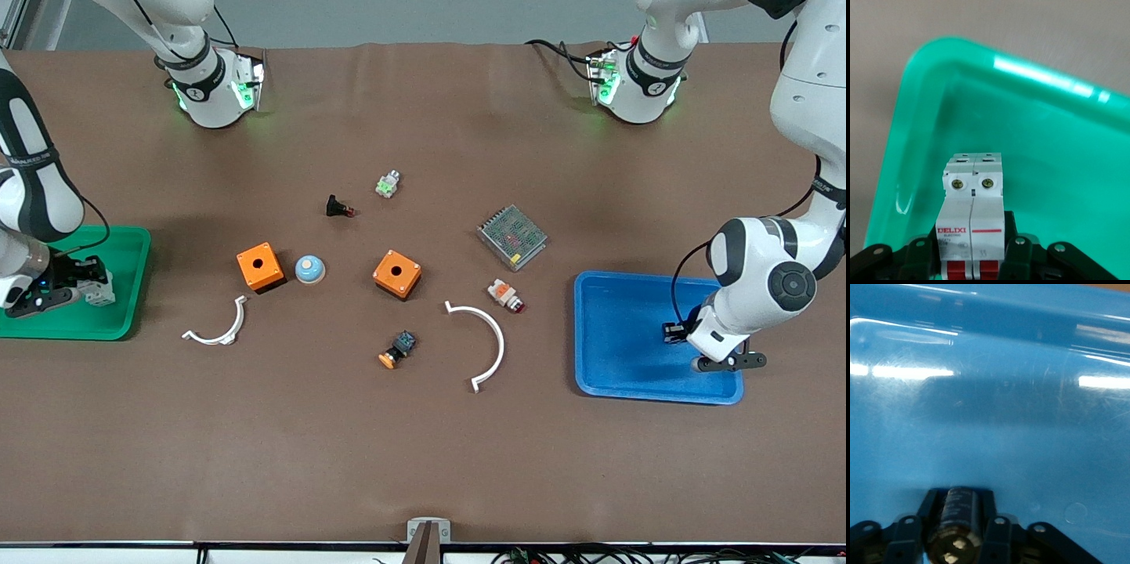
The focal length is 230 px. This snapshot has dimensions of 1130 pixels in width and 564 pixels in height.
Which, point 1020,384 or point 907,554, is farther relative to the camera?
point 1020,384

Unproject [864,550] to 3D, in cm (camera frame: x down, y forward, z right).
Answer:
(5.8, 9.8, -5.7)

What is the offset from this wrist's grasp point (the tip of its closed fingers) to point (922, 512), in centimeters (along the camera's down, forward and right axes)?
(-1.3, -3.6, -1.7)

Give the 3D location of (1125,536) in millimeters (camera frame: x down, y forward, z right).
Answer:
(83, 171, 99)

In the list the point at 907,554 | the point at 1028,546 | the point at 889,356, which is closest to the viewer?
the point at 907,554

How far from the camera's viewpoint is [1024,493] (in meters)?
0.16

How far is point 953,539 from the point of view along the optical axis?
0.375ft

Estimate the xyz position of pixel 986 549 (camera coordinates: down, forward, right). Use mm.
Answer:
(50, 89, -1)

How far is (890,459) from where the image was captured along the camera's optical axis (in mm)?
149

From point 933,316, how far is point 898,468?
0.10 meters

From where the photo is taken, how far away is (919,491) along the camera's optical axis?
0.507 ft

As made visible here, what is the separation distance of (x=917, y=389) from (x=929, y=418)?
0.067 ft

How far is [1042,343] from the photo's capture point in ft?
0.46

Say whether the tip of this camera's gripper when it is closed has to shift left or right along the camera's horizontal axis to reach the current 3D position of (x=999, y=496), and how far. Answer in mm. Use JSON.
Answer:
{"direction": "right", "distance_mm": 28}

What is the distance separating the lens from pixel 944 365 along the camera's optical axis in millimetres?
141

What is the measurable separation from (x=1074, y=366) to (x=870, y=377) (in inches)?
5.12

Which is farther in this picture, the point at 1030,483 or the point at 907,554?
the point at 1030,483

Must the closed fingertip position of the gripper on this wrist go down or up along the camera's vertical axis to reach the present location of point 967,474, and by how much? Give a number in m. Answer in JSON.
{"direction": "up", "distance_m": 0.029}

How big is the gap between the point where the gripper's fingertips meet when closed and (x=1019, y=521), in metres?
0.04

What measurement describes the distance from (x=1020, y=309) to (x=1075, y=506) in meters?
0.14

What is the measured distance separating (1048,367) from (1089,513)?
0.354 feet

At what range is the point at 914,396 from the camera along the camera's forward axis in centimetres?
14.3

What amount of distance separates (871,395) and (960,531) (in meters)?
0.10

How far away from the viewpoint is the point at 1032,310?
0.11m

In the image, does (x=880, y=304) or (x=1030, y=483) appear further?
(x=1030, y=483)

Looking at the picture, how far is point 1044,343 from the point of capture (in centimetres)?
14.1

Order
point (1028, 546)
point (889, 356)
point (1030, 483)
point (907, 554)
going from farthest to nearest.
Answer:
point (1030, 483), point (889, 356), point (1028, 546), point (907, 554)
